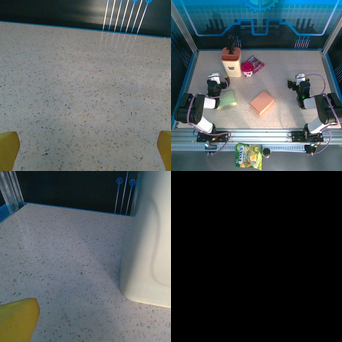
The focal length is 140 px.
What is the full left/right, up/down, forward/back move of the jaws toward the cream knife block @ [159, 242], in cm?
4.8 to the right, 2.5 up, 5.6 forward

